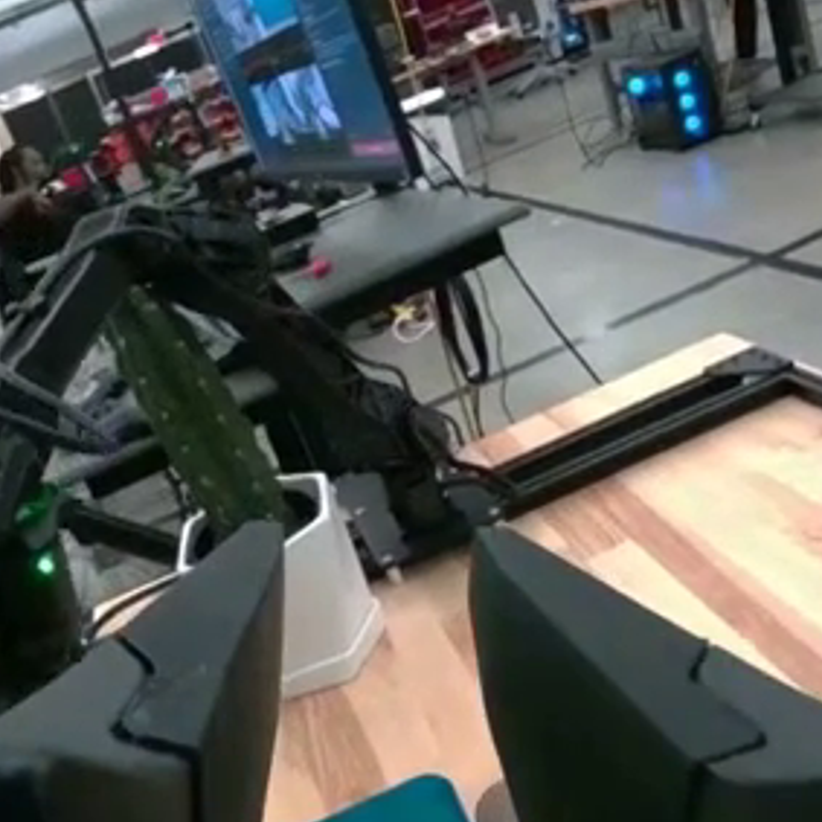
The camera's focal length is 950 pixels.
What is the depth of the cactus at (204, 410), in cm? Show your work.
Real size ~ 6.8 cm
Opposite edges: (157, 437), (233, 395)
Size in pixels = sqrt((233 - 157)**2 + (437 - 395)**2) = 87 px
Depth = focal length * real size / size in pixels = 950 * 6.8 / 87 = 74.3 cm
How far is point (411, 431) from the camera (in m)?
0.853
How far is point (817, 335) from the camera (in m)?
2.810
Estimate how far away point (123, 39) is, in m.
5.293
